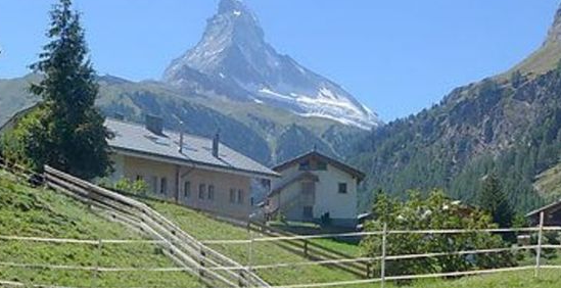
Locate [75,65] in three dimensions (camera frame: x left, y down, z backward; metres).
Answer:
(10.59, -4.03, -51.51)

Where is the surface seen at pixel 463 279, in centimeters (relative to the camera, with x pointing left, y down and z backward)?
(-450, 334, -2509)

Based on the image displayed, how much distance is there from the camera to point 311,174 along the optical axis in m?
79.9

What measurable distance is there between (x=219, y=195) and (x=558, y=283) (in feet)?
143

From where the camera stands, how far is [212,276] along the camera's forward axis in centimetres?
3104

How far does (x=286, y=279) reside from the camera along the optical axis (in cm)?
3567

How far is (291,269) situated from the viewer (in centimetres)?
3831

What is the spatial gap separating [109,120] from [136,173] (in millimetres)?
7509

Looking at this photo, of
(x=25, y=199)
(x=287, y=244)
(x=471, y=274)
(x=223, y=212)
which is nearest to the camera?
(x=471, y=274)

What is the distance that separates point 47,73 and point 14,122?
8122 mm

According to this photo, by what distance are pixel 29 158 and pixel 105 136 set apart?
460 centimetres

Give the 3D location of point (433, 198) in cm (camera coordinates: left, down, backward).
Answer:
(-561, 201, -3728)

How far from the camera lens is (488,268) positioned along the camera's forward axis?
32523mm

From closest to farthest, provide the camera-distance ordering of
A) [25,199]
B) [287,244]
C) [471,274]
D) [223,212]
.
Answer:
[471,274] < [25,199] < [287,244] < [223,212]

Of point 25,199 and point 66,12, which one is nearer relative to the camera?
point 25,199

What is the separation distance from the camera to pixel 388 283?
98.0ft

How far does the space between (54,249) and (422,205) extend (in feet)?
47.3

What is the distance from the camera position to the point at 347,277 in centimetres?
4100

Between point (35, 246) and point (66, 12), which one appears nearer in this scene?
point (35, 246)

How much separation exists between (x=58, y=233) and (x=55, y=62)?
21.4 m

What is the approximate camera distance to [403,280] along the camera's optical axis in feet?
97.4

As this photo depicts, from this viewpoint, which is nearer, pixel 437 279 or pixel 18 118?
pixel 437 279

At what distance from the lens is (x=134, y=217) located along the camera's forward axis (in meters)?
38.6
